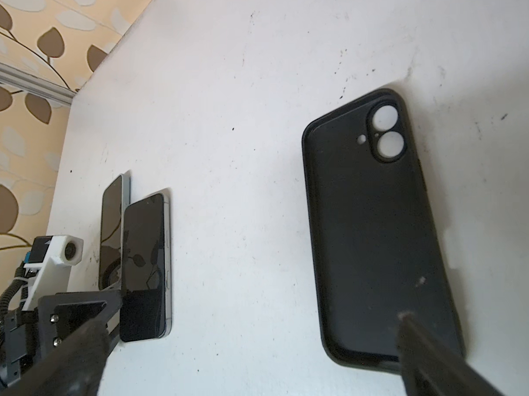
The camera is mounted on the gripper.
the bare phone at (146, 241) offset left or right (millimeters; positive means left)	122
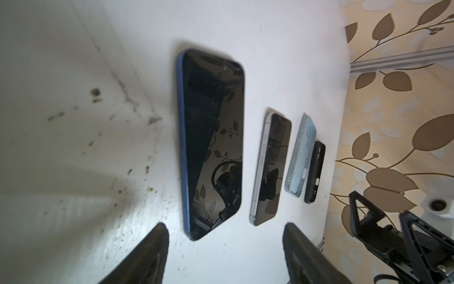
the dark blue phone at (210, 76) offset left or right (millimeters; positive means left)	11
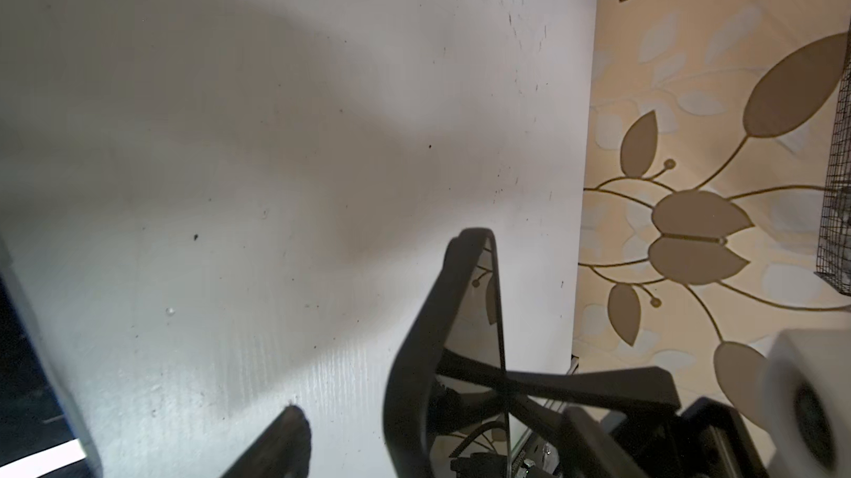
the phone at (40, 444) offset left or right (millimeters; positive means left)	126
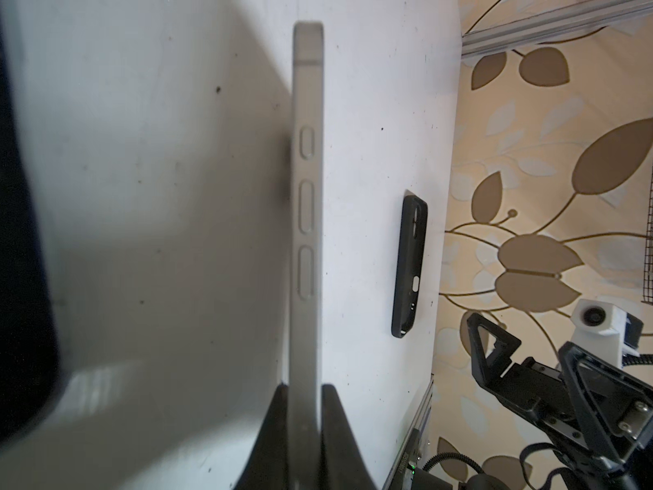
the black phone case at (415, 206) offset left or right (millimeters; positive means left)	-127
